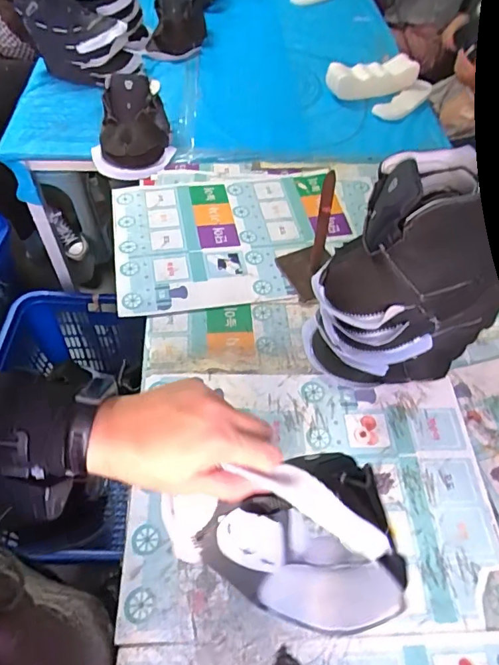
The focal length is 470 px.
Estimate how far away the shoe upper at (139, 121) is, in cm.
114.3
